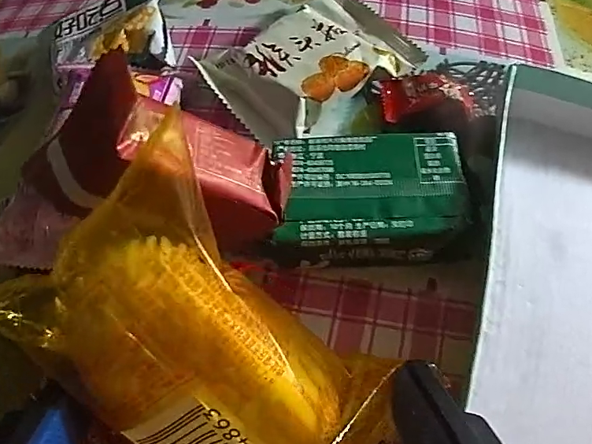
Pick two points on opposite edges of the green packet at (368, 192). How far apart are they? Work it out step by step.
Physical size: about 4.6 cm
Edge pixels: (367, 135), (370, 264)
Size in pixels = sqrt((370 - 367)^2 + (264 - 135)^2) = 129 px
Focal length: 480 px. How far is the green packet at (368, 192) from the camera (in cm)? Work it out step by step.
Depth = focal length * physical size / size in pixels = 480 * 4.6 / 129 = 17.1 cm
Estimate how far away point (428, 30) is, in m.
0.217
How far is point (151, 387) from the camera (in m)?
0.097
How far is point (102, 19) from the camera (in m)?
0.222
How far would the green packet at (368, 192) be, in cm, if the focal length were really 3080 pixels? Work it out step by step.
Depth = focal length * physical size / size in pixels = 3080 * 4.6 / 129 = 109.8 cm
